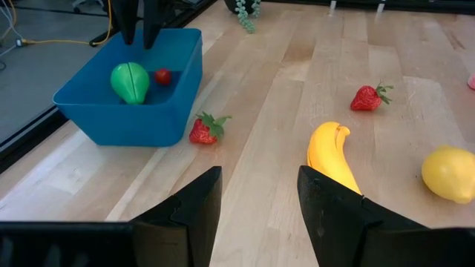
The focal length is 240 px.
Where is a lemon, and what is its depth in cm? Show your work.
Location: (450, 173)
Edges: (447, 146), (447, 199)
Size in pixels = 199 - 146 = 53 px
Real size ~ 4.8 cm
Depth = focal length * real size / size in pixels = 240 * 4.8 / 53 = 21.7 cm
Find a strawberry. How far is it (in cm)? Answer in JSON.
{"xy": [205, 127], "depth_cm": 25.8}
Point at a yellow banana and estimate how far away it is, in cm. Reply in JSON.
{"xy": [332, 155], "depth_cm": 21.9}
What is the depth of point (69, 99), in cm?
25.4
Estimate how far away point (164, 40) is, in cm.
36.1
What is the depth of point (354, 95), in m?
0.335
